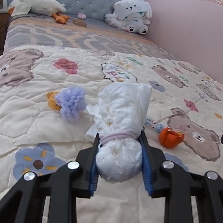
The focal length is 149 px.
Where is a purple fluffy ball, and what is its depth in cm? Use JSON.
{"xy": [71, 103], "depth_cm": 24.6}
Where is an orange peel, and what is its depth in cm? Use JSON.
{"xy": [170, 138], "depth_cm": 32.0}
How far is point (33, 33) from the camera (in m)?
0.657
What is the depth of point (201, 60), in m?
1.559
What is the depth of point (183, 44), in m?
1.711
